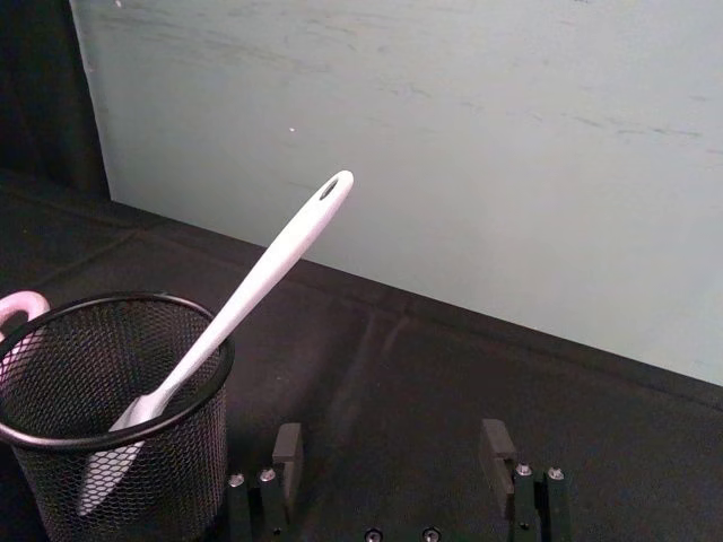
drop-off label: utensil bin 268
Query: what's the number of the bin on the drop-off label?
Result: the label says bin 268.
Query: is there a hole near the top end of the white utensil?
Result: yes, there's a hole near the end of its handle.
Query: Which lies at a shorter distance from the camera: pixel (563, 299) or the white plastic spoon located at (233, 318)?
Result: The white plastic spoon located at (233, 318).
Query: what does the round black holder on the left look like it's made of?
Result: it looks like it's made of metal mesh.
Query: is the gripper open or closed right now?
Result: it's open
